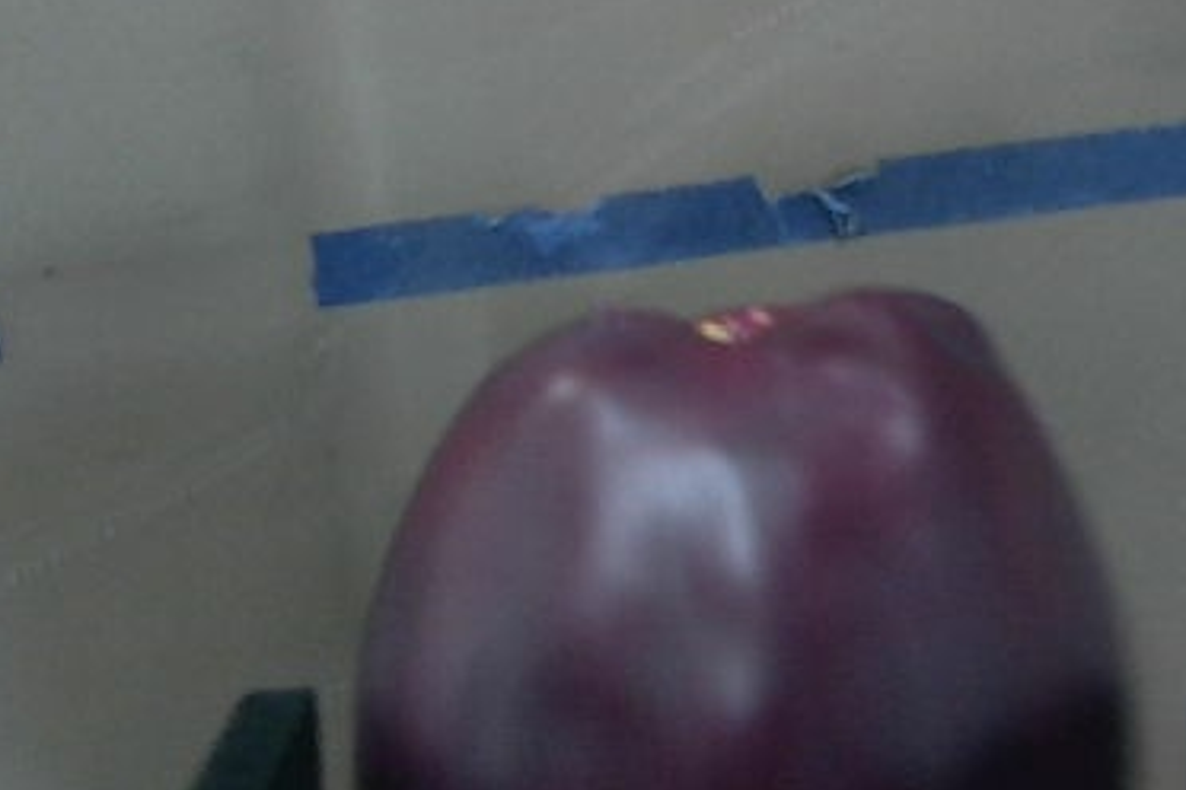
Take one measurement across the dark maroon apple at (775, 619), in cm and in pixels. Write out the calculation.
Physical size ≈ 9.8 cm
Endpoints: (371, 619), (1107, 619)
Size in pixels = 1107 - 371 = 736 px
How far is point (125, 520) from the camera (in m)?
0.197
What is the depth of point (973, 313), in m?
0.199
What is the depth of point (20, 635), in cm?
19.8
